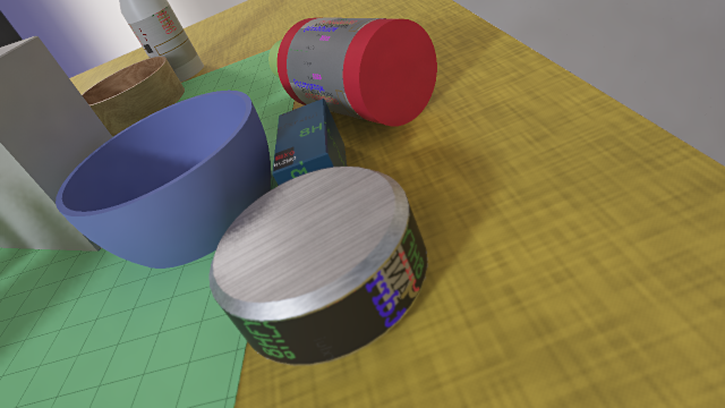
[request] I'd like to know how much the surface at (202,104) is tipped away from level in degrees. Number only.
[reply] 88
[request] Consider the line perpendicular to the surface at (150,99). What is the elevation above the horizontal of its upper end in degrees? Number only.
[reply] 0
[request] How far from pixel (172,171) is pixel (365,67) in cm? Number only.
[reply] 15
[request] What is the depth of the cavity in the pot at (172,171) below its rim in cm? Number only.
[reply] 4
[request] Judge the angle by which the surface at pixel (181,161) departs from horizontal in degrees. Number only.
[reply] 70
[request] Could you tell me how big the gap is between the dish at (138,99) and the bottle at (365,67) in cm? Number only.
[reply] 16
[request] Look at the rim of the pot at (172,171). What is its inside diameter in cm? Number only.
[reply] 11
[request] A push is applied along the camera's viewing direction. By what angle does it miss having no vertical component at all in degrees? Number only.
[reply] 34
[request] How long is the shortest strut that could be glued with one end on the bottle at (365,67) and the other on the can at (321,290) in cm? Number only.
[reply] 6
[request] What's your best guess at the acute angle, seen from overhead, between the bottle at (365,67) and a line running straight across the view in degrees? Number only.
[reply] 49
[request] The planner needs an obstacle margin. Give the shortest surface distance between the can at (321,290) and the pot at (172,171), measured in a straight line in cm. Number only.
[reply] 3
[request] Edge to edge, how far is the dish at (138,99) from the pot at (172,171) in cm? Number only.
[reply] 17
